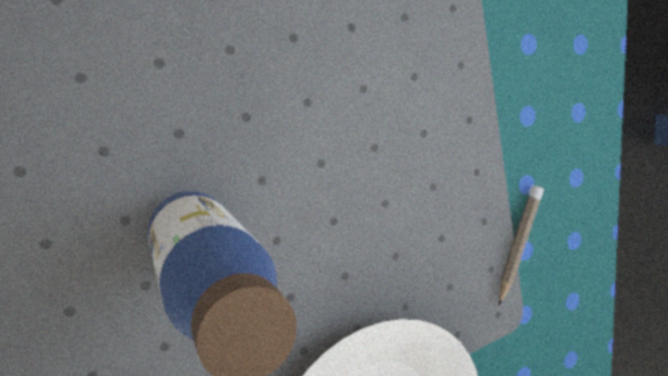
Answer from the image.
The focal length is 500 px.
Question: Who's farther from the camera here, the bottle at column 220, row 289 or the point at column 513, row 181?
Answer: The point at column 513, row 181 is the more distant one.

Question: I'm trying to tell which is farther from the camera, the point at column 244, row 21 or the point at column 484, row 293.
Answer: The point at column 484, row 293, I'd say.

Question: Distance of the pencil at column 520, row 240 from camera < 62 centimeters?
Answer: Yes

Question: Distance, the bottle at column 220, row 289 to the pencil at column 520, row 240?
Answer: approx 26.9 centimeters

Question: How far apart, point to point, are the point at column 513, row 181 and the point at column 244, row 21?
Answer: They're about 22.0 centimeters apart.

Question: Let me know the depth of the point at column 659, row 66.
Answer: I'd say 149.7 centimeters.

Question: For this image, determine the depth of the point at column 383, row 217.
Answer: That's 32.1 centimeters.

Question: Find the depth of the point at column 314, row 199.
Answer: I'd say 30.0 centimeters.

